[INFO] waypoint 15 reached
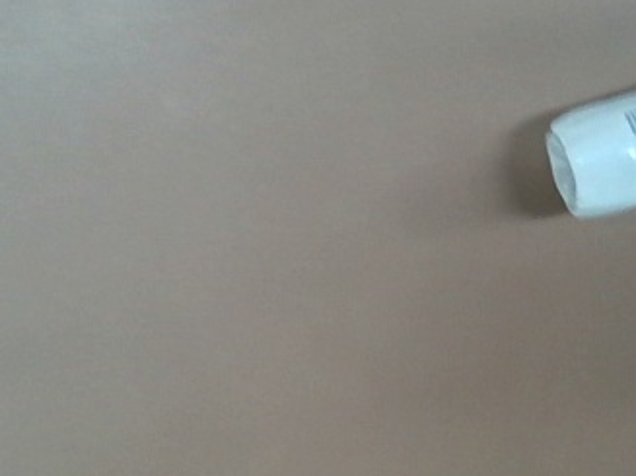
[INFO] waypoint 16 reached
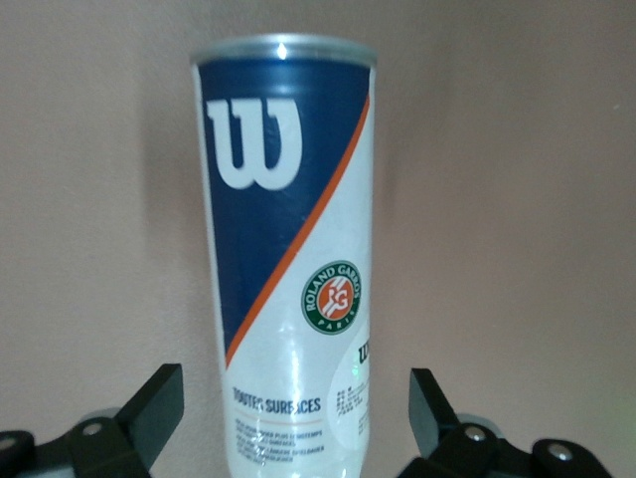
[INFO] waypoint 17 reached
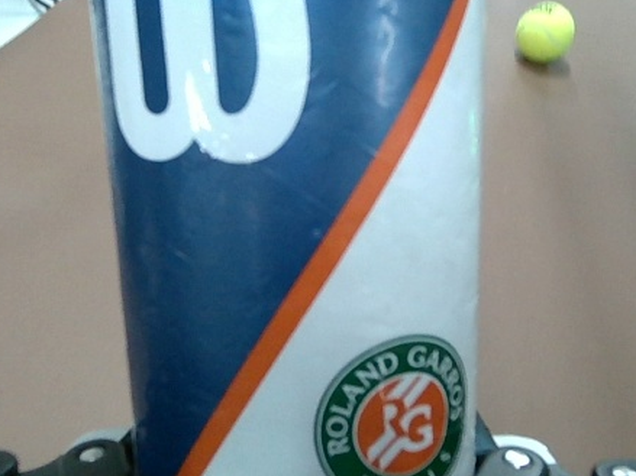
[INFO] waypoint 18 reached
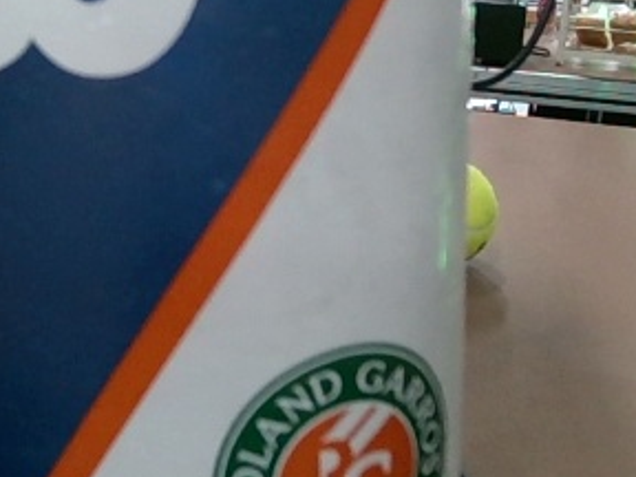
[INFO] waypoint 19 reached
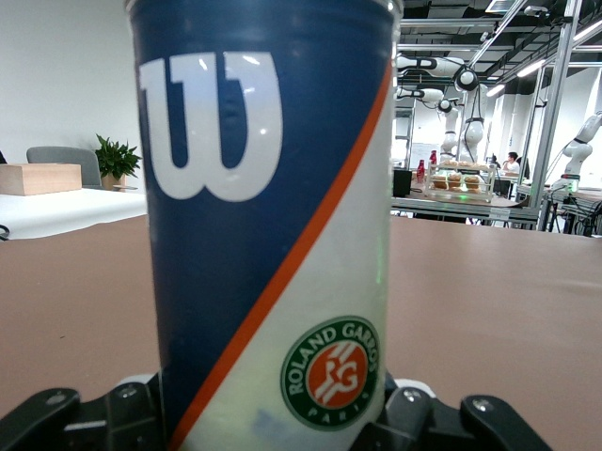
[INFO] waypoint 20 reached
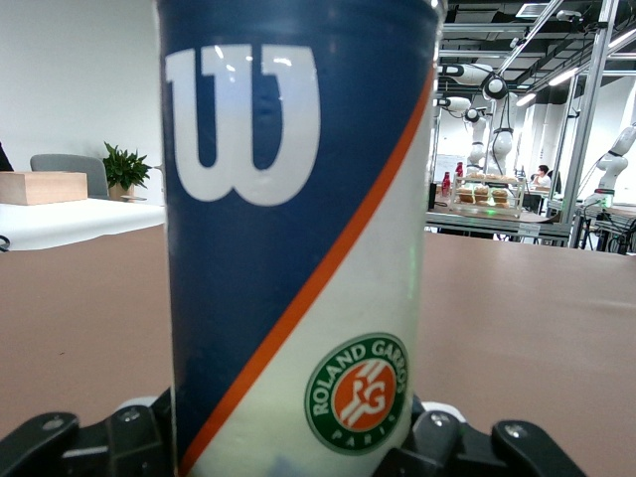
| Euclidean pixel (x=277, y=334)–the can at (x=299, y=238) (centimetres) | 2.0 |
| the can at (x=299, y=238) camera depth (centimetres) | 7.3 |
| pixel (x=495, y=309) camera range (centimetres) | 50.9 |
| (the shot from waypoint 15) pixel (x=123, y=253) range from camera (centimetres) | 56.9 |
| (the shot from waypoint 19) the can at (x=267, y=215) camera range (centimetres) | 7.3 |
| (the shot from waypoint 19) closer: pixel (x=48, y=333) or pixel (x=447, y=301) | pixel (x=48, y=333) |
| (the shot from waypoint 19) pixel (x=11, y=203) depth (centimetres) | 99.3 |
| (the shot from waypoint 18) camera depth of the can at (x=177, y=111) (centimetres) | 7.3 |
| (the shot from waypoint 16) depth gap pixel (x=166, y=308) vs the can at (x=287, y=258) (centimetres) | 7.0 |
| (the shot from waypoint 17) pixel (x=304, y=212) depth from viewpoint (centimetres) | 7.8 |
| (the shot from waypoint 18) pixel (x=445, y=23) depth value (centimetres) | 8.4 |
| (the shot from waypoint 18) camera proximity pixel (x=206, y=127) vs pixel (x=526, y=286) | pixel (x=206, y=127) |
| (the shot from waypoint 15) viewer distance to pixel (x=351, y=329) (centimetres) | 58.3 |
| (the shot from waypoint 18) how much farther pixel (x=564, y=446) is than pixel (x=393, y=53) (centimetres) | 26.5 |
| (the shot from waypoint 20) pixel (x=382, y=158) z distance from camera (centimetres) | 7.5 |
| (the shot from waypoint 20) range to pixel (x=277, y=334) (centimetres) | 7.7 |
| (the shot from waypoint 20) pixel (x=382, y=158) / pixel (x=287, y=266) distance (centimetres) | 2.8 |
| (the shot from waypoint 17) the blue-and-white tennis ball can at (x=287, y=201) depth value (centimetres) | 7.7 |
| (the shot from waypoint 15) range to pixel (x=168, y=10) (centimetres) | 52.1 |
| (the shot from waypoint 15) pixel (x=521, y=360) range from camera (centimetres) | 58.9 |
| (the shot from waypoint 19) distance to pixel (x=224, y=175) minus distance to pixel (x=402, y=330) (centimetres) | -30.9 |
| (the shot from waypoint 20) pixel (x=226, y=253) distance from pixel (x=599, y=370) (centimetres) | 41.9 |
